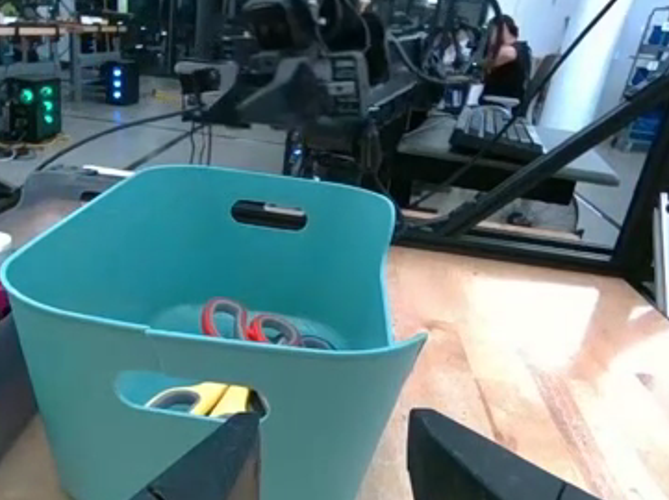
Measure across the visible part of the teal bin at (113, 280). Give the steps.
True span ≈ 15.5 cm
Opposite edges: (17, 324), (407, 377)
Span in the image = √((407 − 17)² + (377 − 324)²) = 394 px
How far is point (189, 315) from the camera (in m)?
0.478
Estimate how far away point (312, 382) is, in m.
0.222
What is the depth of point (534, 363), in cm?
48.8
